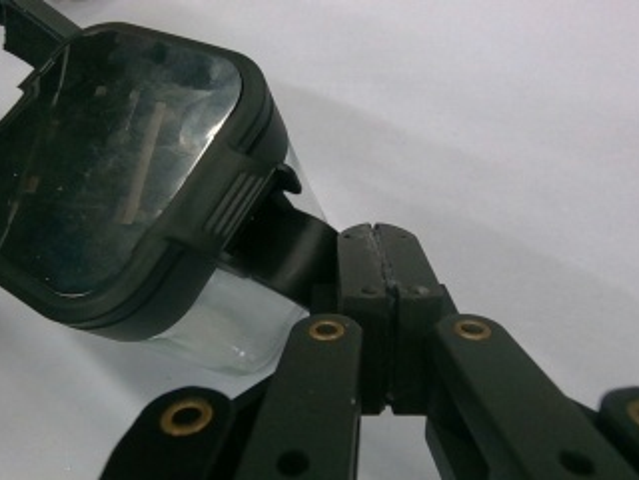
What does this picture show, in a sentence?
It shows a black gripper at the curved black part of a clear container with a black-rimmed top, on a pale surface.
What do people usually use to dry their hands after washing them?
A towel
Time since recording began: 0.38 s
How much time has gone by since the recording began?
0.38 seconds
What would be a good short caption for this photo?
A black gripper meets a clear container with a black-rimmed lid.
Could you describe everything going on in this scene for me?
A black robotic gripper with brass-coloured rings at its joints reaches in from the bottom, its jaws closed at a curved black part of a container. The container has a see-through body and a black-rimmed top with a shiny, see-through window. It all sits on a plain, pale surface with soft shadows.
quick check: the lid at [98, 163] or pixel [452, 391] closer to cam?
pixel [452, 391]
